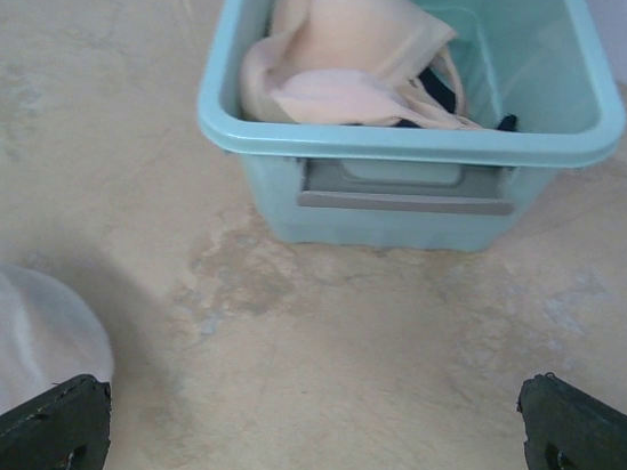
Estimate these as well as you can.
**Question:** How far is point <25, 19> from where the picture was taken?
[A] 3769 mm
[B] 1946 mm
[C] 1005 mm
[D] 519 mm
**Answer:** D

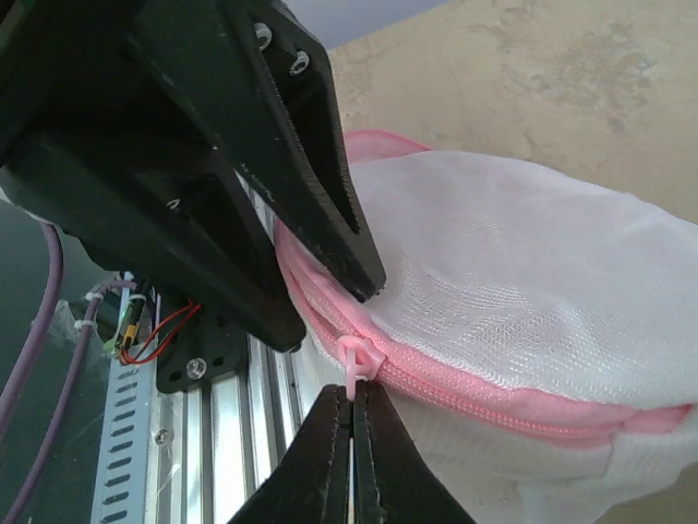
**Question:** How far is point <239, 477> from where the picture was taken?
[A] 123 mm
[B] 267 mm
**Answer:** B

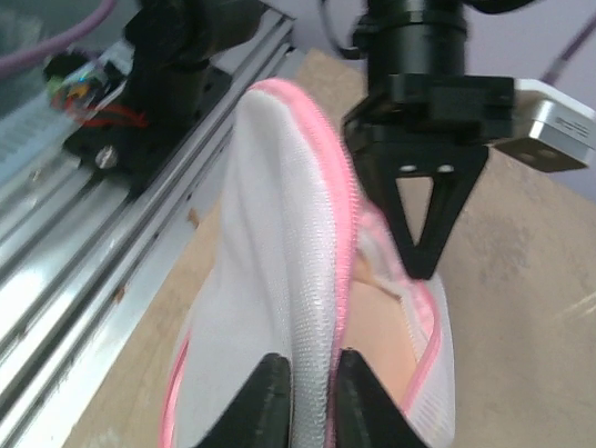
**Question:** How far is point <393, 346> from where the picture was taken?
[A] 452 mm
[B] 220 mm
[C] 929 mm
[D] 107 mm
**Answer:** B

